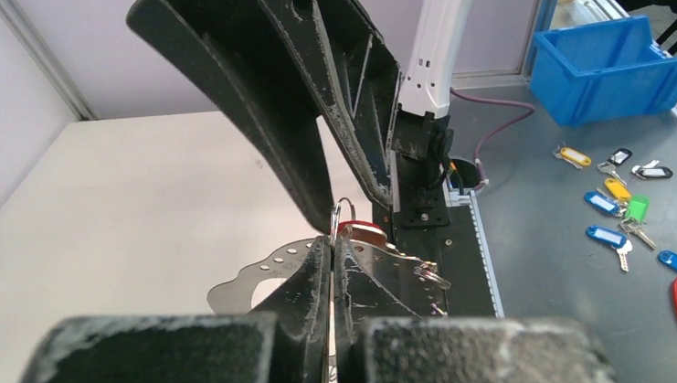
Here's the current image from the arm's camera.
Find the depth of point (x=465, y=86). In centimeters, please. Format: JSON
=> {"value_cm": 82.2}
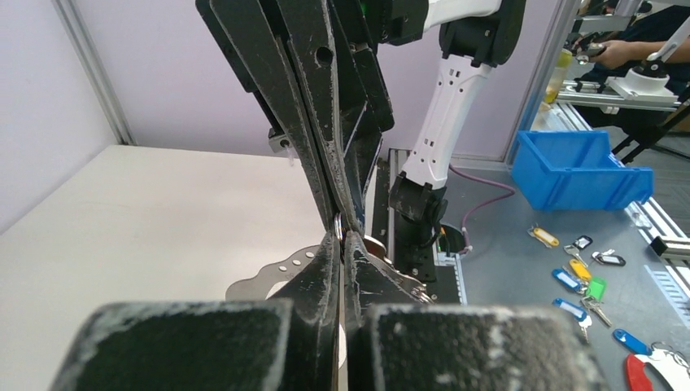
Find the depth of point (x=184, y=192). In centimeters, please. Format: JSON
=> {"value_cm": 77.2}
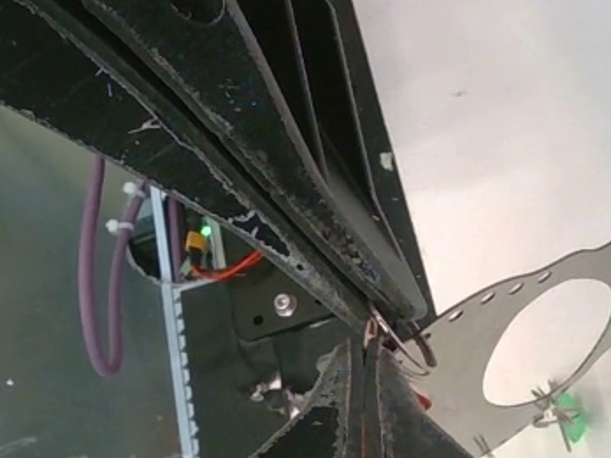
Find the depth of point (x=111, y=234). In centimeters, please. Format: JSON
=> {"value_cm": 52.4}
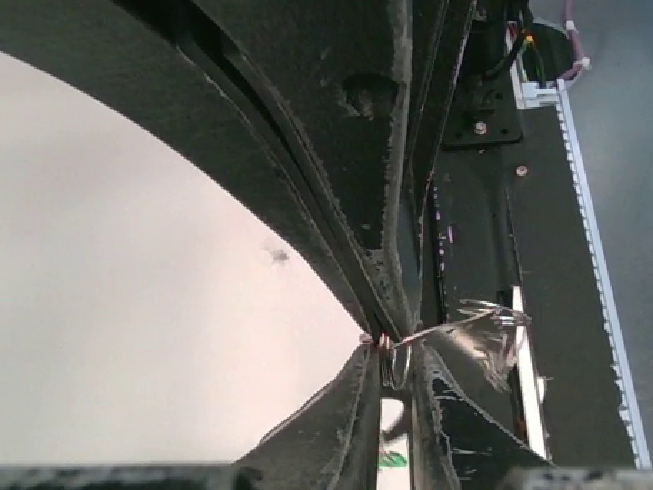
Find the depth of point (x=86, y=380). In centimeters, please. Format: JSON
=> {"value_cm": 48.3}
